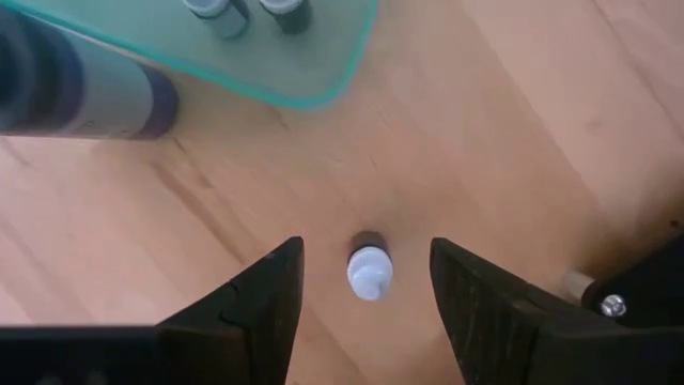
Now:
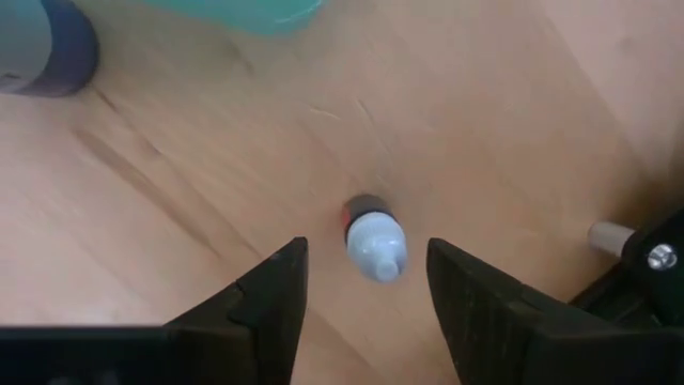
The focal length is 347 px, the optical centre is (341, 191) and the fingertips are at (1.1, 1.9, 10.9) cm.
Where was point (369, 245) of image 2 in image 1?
[363, 272]
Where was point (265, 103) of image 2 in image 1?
[295, 154]
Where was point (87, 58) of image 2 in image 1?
[169, 114]
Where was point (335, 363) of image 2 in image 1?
[332, 369]
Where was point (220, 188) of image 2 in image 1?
[254, 216]
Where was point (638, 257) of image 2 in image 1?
[594, 302]
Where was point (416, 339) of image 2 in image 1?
[400, 351]
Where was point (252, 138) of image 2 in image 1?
[283, 180]
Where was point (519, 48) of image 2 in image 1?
[503, 123]
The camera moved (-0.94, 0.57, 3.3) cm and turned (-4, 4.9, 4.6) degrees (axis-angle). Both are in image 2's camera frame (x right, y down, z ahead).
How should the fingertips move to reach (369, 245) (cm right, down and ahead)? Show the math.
Same point in image 1: (363, 272)
Lens distortion: small
Corrected for the turn = (363, 272) rotated by (4, -4.9, -4.6) degrees = (339, 246)
Parallax in x = 339 - 369 = -30 px
Pixels from centre = 339 - 341 = -2 px
Depth = (focal length * move right - pixels from centre * move ahead) / parallax = (347 * (-0.94) - (-2) * 3.3) / (-30) = (-326.18 - (-6.6)) / (-30) = -319.58 / (-30) = 10.7 cm
Right of the camera = (x - centre x) * depth / focal length = (369 - 341) * 10.7 / 347 = 0.9 cm
Down from the camera = (y - centre y) * depth / focal length = (245 - 191) * 10.7 / 347 = 1.7 cm
Offset = (right, down, depth) - fingertips = (0.9, 1.7, 10.7) - (1.1, 1.9, 10.9) = (-0.2, -0.2, -0.2) cm
Would the fingertips close on that exact spot? yes
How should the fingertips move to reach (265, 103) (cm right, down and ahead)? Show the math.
Same point in image 1: (295, 154)
Lens distortion: small
Corrected for the turn = (295, 154) rotated by (4, -4.9, -4.6) degrees = (260, 134)
Parallax in y = 134 - 103 = 31 px
Pixels from centre = 134 - 191 = -57 px
Depth = (focal length * move down - pixels from centre * move ahead) / parallax = (347 * 0.57 - (-57) * 3.3) / 31 = (197.79 - (-188.1)) / 31 = 385.89 / 31 = 12.4 cm
Right of the camera = (x - centre x) * depth / focal length = (265 - 341) * 12.4 / 347 = -2.7 cm
Down from the camera = (y - centre y) * depth / focal length = (103 - 191) * 12.4 / 347 = -3.1 cm
Offset = (right, down, depth) - fingertips = (-2.7, -3.1, 12.4) - (1.1, 1.9, 10.9) = (-3.8, -5.0, 1.5) cm
Would the fingertips close on that exact spot? no
